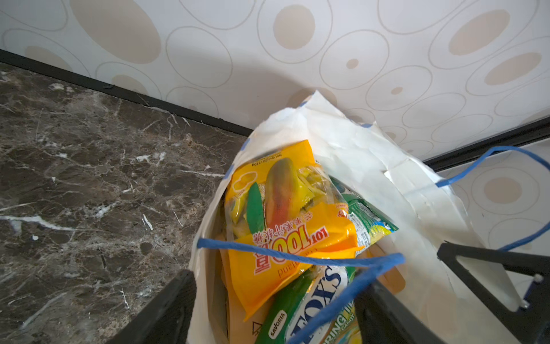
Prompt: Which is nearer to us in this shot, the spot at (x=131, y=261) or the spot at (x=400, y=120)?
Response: The spot at (x=131, y=261).

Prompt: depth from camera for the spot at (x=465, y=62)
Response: 30.0 cm.

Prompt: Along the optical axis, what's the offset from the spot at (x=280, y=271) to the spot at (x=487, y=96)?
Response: 19.4 cm.

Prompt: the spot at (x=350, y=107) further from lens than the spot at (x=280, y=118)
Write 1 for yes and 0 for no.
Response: 1

